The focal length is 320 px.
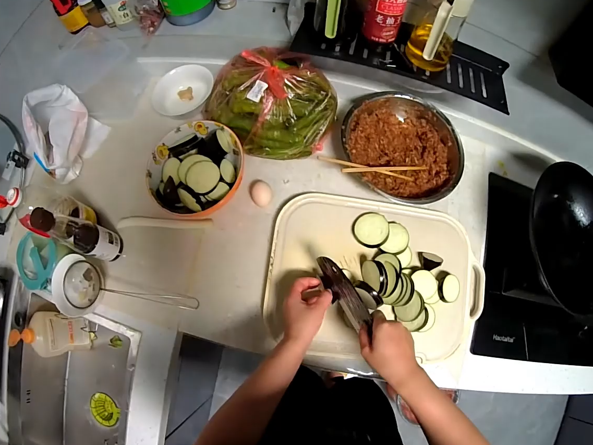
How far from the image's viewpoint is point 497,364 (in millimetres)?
565

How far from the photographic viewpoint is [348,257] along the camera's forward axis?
2.015 ft

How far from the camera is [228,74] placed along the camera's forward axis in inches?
24.40

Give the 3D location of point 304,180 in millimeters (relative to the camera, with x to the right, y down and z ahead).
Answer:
(16, -90, 685)

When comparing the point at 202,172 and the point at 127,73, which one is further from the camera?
the point at 127,73

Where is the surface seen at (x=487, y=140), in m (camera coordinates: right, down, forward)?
(0.491, -0.223, 0.710)

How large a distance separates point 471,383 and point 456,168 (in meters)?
0.465

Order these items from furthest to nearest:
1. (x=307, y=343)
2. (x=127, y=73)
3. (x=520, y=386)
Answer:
(x=127, y=73)
(x=520, y=386)
(x=307, y=343)

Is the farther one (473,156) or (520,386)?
(473,156)

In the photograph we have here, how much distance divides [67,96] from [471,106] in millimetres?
970

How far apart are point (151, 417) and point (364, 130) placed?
78.2 centimetres

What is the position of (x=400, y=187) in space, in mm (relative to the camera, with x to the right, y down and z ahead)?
(217, -75, 648)

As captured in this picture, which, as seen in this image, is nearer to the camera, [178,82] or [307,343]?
[307,343]

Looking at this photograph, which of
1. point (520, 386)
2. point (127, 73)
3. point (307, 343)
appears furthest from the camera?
point (127, 73)

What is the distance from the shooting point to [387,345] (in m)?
0.402

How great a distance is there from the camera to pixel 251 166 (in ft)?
2.300

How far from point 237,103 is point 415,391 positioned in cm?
57.0

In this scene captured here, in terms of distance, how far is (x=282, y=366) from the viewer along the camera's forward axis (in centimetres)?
43.8

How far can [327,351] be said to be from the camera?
58.4cm

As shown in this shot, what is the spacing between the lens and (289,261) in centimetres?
61.9

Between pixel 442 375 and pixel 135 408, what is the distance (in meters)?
0.661

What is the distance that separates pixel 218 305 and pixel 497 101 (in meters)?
0.660

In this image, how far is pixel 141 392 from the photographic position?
565 millimetres
